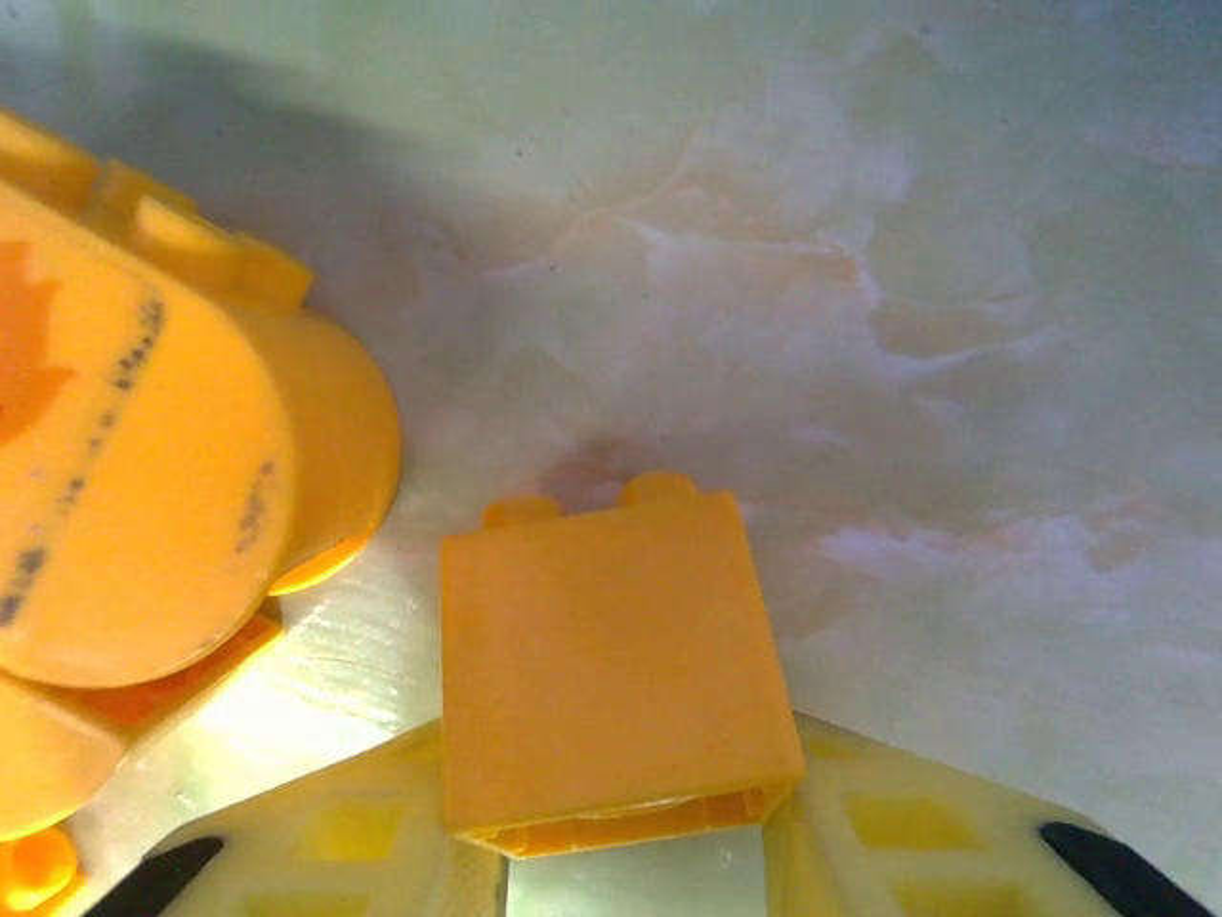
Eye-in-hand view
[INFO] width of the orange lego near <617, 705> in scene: 3.2 cm
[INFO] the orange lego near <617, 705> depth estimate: 7.0 cm
